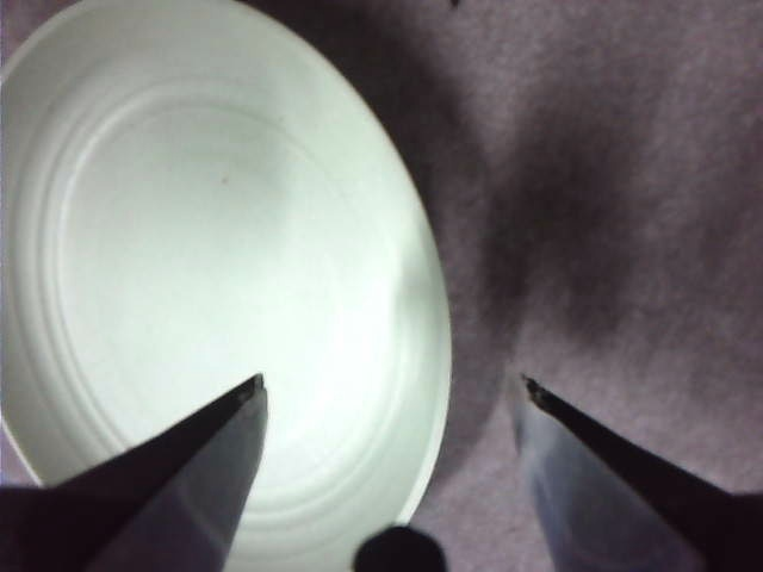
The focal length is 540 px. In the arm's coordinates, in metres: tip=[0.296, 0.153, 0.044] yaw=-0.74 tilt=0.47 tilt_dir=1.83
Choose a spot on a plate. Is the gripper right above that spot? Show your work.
Plate: at (216, 225)
Going straight down, the gripper lands at: (417, 368)
Error right in the picture ~ -0.073 m
Error up in the picture ~ 0.039 m
Picture right, in the arm's axes = (cos(yaw), sin(yaw)) = (cos(-0.74), sin(-0.74)) = (0.738, -0.674)
Picture up, in the arm's axes = (-sin(yaw), cos(yaw)) = (0.674, 0.738)
Move = error right * picture right + error up * picture up = -0.073 * (0.738, -0.674) + 0.039 * (0.674, 0.738) = (-0.028, 0.078) m
Target = tip + move = (0.296, 0.153) + (-0.028, 0.078) = (0.268, 0.231) m
Distance to move = sqrt((-0.028)**2 + 0.078**2) = 0.083 m
Lined up (within 0.02 m)? 0.083 >= 0.02, so no
